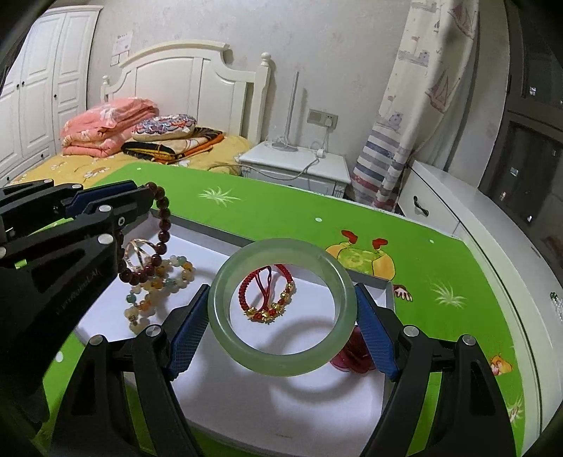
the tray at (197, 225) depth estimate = 22.6 cm
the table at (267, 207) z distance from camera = 32.8 cm
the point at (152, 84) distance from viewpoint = 107.2 cm
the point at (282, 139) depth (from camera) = 122.2 cm
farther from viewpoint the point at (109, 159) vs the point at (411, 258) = the point at (109, 159)
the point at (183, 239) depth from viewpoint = 23.7 cm
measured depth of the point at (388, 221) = 35.6 cm
